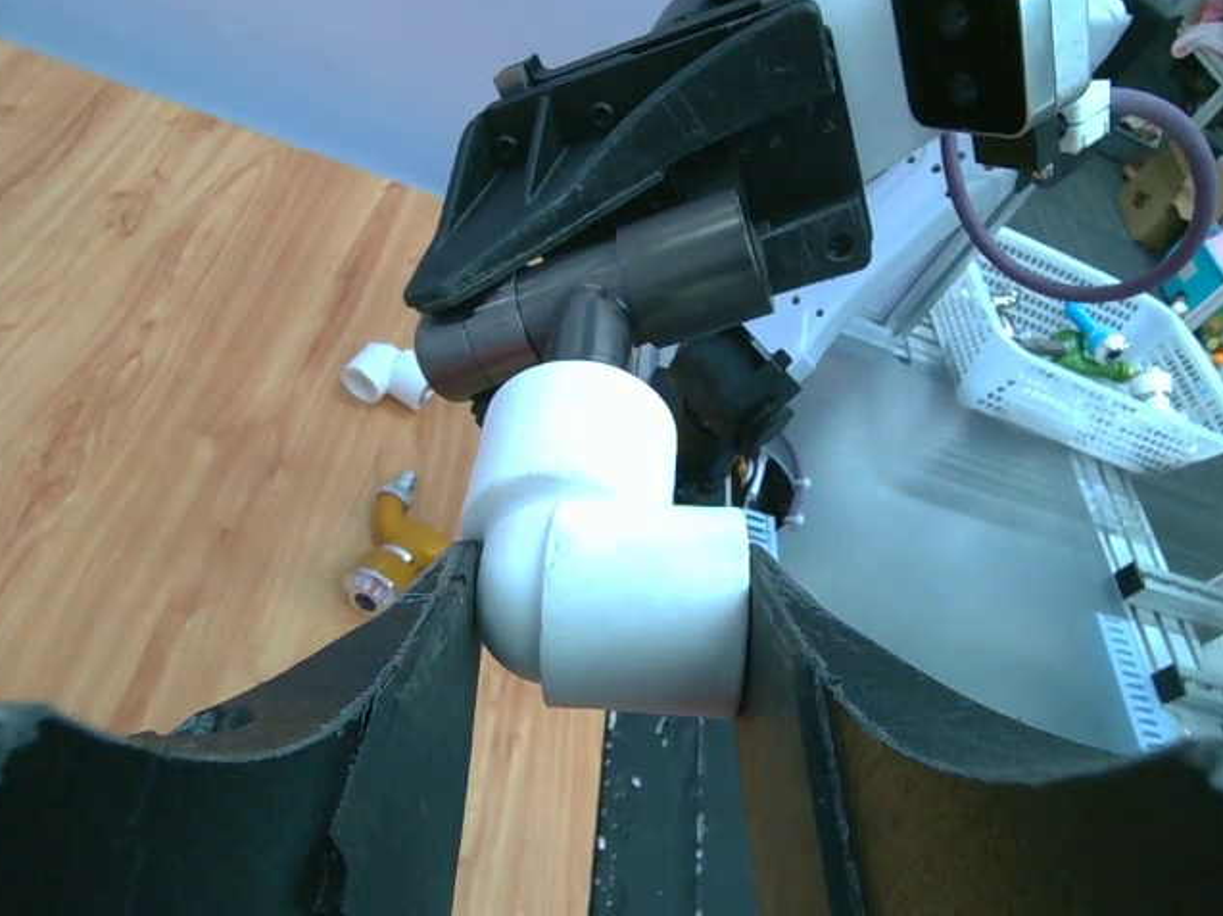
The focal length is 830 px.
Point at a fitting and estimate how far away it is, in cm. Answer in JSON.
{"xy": [613, 542], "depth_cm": 12.4}
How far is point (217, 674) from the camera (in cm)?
46.4
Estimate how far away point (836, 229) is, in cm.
22.9
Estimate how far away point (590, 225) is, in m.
0.21
